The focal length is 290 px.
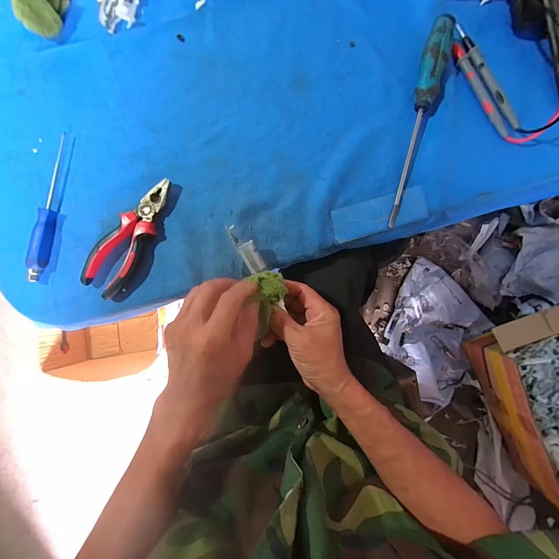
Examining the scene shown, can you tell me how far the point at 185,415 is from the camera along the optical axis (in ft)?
0.914

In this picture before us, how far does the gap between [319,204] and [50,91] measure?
15.58 inches

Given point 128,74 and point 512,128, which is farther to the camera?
point 128,74

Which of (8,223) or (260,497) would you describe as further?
(8,223)

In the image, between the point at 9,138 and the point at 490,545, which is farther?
the point at 9,138

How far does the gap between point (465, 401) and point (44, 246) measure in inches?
43.20

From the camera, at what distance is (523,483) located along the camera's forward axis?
2.695 ft

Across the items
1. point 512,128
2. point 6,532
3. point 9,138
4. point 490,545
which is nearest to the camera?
point 490,545

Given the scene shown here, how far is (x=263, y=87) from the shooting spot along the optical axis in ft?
1.215

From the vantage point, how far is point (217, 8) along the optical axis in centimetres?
38.5

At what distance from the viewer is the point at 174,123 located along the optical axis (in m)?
0.374

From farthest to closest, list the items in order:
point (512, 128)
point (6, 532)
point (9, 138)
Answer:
point (6, 532)
point (9, 138)
point (512, 128)

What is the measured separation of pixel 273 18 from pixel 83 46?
264 millimetres

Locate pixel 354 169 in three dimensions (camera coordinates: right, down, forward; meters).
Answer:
(0.095, -0.140, 0.362)

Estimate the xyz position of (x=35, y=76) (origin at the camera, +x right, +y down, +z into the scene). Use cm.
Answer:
(-33.4, -27.8, 39.4)

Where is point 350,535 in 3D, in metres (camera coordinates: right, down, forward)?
(0.062, 0.225, 0.252)

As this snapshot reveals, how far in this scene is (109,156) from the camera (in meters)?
0.379

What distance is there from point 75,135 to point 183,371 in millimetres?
349

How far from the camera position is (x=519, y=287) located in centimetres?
82.0

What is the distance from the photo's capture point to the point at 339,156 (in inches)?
14.35

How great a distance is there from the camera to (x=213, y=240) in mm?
356

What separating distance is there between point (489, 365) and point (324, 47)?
0.846 metres

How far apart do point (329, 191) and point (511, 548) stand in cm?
38.5
